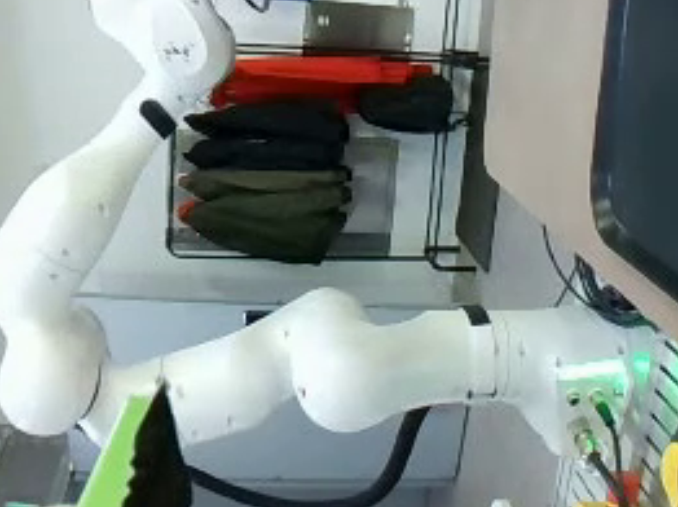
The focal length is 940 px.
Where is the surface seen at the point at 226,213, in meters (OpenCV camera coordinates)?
(-0.508, -0.175, 4.194)

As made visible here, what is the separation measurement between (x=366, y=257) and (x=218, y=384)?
3.513 meters

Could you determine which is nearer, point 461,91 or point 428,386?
point 428,386

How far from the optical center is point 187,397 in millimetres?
1022

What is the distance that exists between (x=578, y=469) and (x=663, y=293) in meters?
0.502

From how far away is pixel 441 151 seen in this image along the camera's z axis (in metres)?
4.432

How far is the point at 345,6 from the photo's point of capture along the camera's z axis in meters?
4.269

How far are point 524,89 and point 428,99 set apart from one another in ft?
10.429

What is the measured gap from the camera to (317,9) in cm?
423.5

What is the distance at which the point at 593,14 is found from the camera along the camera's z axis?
82.5 cm

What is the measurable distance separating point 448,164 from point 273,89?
0.940 meters

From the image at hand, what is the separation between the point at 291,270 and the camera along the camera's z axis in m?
4.452

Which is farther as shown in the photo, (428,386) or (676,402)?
(428,386)

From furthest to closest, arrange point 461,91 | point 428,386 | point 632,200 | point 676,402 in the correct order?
1. point 461,91
2. point 428,386
3. point 676,402
4. point 632,200

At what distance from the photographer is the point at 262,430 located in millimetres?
4502

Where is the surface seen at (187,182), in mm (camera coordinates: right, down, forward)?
(-687, -314, 4191)

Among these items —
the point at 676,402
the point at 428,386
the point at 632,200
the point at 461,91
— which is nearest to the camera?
the point at 632,200

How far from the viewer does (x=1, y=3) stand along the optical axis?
415.3cm

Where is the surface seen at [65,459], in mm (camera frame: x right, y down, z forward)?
(-1435, 1095, 4717)

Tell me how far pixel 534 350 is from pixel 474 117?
3.443m

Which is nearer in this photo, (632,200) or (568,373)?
(632,200)

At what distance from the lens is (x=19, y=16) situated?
4174 mm

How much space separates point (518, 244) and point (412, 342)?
2.853 m
